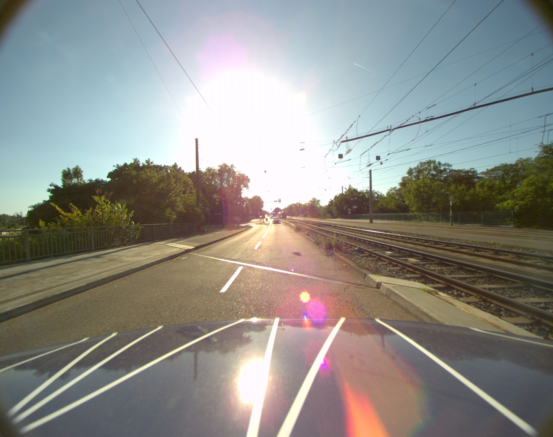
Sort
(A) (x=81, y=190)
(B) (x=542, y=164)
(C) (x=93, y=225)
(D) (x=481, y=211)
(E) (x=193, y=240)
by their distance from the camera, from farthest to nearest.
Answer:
(B) (x=542, y=164), (D) (x=481, y=211), (A) (x=81, y=190), (E) (x=193, y=240), (C) (x=93, y=225)

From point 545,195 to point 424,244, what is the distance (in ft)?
50.7

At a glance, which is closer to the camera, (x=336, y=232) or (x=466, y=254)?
(x=466, y=254)

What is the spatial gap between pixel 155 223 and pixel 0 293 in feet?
42.4

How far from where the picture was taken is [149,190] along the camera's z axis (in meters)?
19.9

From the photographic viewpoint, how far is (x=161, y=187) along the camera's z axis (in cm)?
2051

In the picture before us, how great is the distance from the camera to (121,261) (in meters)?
7.70

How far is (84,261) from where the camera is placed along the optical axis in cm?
771

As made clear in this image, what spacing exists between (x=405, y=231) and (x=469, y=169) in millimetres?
47069

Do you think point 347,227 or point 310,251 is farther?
point 347,227

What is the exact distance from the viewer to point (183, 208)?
23.8 m

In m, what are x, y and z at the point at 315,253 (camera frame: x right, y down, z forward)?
(1.75, 1.52, 9.06)

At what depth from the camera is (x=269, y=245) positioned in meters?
12.1

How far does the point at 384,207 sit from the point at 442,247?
46.8m

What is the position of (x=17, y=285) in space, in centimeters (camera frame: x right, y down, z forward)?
(-664, 165, 496)

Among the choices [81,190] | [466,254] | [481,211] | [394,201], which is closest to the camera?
[466,254]

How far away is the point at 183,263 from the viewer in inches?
306

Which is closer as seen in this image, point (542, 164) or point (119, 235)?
point (119, 235)

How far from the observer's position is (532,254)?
7020mm

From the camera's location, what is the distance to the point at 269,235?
62.2ft

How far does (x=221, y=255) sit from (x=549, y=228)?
2480 cm

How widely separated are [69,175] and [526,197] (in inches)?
2368

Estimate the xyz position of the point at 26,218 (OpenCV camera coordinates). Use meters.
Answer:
(-22.66, -0.23, 17.51)
